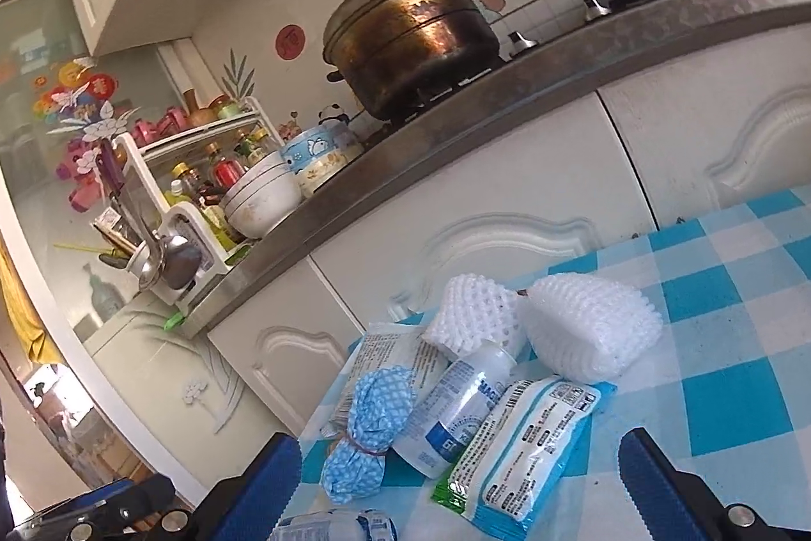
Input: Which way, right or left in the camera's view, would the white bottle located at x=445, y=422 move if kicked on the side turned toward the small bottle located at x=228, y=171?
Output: right
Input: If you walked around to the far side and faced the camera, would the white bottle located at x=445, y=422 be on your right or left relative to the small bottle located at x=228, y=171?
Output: left
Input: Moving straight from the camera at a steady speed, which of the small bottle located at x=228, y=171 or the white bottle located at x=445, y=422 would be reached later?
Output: the small bottle
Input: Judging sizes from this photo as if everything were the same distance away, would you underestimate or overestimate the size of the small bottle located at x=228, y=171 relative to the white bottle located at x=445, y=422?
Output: underestimate
